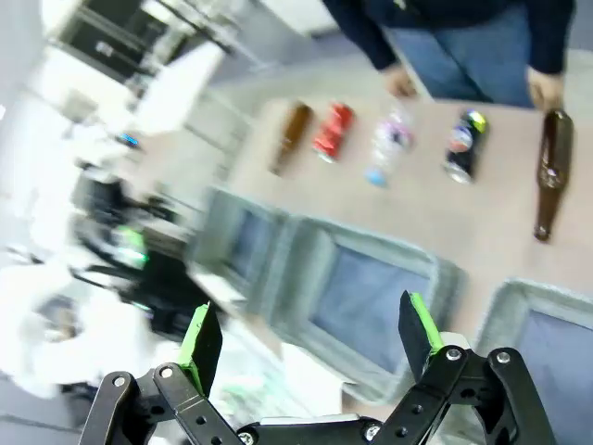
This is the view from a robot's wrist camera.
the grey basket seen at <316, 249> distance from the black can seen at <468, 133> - 0.339m
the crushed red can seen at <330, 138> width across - 0.055m
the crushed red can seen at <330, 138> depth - 0.711m
